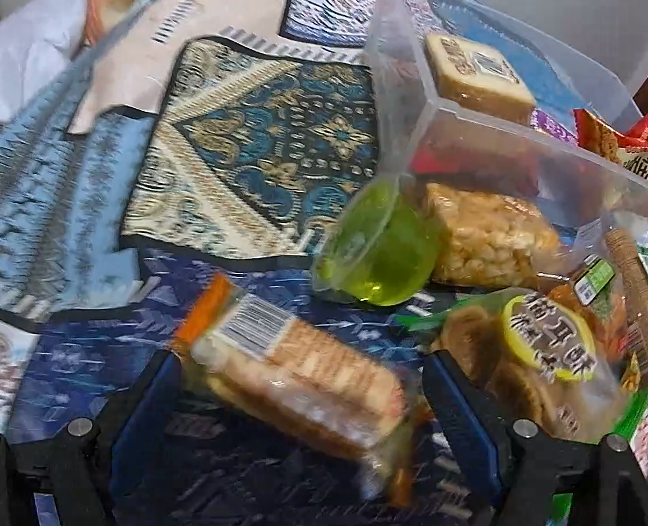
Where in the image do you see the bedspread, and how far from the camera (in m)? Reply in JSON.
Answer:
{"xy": [257, 146], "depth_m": 0.199}

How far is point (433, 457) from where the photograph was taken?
4.68 inches

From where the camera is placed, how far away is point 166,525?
0.09 metres

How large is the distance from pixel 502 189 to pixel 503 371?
107 mm

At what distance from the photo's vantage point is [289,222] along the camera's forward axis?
17.6 cm

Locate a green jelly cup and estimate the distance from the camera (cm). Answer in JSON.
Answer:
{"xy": [378, 249], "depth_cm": 13.1}

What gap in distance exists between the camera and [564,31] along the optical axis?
109.3cm

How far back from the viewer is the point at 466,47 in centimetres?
17.2

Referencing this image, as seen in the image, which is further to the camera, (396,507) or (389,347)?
(389,347)

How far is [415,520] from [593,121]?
24.6 cm

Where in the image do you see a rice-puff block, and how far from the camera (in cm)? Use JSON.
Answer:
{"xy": [488, 238], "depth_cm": 14.6}

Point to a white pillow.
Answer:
[8, 54]

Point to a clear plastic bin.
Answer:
(587,157)

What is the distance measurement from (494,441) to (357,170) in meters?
0.16

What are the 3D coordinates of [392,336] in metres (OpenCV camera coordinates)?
(0.029, 0.031, 0.148)

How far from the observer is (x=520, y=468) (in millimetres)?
56

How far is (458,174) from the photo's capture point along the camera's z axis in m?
0.17

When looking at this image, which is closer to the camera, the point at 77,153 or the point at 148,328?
the point at 148,328

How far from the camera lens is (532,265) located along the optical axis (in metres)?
0.15

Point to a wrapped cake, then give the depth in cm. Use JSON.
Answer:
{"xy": [477, 77], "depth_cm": 15.0}

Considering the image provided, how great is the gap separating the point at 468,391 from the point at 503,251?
0.08 metres

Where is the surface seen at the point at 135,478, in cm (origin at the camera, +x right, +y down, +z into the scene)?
(-4.3, 5.1, 6.4)

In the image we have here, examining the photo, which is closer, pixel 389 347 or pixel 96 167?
pixel 389 347
